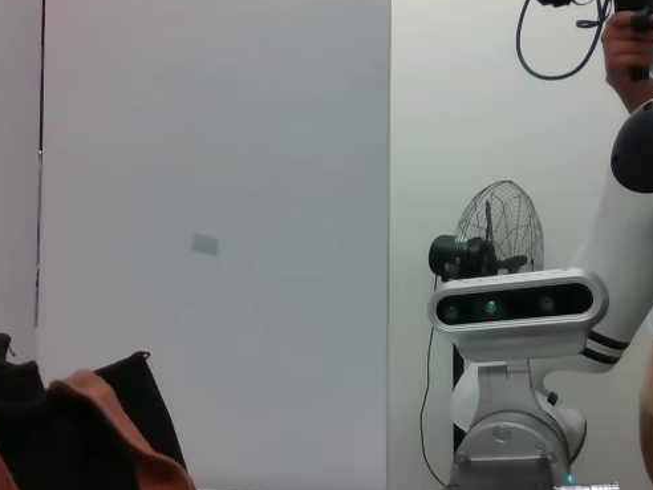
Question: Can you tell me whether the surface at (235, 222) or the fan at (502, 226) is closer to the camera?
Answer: Looks like the surface at (235, 222).

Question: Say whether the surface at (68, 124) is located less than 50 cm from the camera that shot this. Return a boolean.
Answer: False

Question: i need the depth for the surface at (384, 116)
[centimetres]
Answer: Close to 85.6 cm.

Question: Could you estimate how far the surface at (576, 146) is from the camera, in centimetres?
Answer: Roughly 260.8 cm.

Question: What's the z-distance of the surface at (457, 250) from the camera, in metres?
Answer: Close to 2.538 m.

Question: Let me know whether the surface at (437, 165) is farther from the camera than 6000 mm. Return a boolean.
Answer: False

